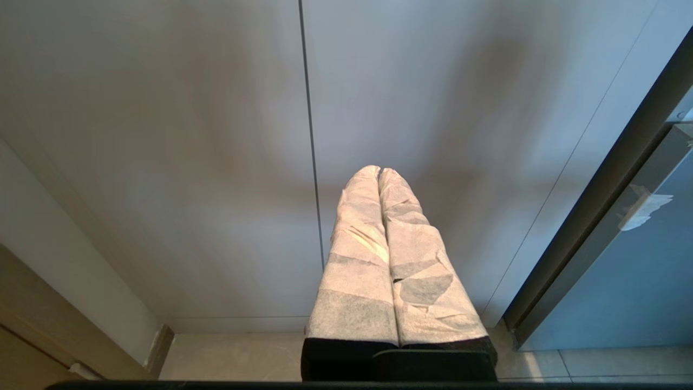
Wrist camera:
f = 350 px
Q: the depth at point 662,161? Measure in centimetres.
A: Measured from the camera, point 662,161 is 54.7 centimeters away.
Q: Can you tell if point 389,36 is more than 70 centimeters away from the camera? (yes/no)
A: No.
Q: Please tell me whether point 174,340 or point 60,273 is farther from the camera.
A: Of point 174,340 and point 60,273, the one farther from the camera is point 174,340.
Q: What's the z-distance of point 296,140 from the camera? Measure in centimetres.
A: The camera depth at point 296,140 is 57.4 centimeters.
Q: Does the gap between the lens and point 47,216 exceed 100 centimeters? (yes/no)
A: No.
